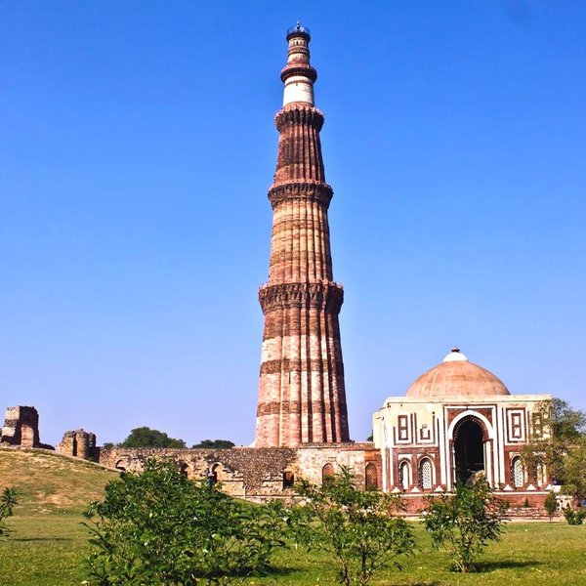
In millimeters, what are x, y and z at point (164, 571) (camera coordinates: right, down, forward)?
(-1286, 2791, 8758)

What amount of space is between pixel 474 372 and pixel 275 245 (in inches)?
585

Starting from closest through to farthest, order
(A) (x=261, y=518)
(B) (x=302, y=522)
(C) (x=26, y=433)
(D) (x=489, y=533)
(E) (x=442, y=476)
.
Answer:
(A) (x=261, y=518)
(B) (x=302, y=522)
(D) (x=489, y=533)
(E) (x=442, y=476)
(C) (x=26, y=433)

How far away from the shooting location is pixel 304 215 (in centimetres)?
5238

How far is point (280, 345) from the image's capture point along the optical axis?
50.8 m

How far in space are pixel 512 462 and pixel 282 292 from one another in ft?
54.3

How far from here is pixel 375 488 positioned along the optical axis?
14719 mm

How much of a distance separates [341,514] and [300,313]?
37011 millimetres

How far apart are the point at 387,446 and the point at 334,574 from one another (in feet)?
89.8

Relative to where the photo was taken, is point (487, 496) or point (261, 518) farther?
point (487, 496)

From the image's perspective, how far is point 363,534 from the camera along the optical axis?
1320 cm

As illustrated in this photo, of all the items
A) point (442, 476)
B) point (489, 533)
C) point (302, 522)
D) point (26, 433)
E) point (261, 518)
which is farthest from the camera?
point (26, 433)

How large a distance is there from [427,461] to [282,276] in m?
14.9

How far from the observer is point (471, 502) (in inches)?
650

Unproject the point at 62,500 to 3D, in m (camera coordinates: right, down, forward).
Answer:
(-9.70, 8.72, 36.75)

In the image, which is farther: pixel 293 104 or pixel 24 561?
pixel 293 104

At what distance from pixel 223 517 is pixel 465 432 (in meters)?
36.8

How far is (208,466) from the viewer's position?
4819 centimetres

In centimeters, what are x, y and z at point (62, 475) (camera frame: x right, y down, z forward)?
(-1084, 858, 4122)

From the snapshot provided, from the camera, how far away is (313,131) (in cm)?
5438

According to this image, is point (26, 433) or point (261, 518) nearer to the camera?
point (261, 518)

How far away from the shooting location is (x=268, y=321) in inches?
2037

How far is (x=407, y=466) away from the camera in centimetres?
4216
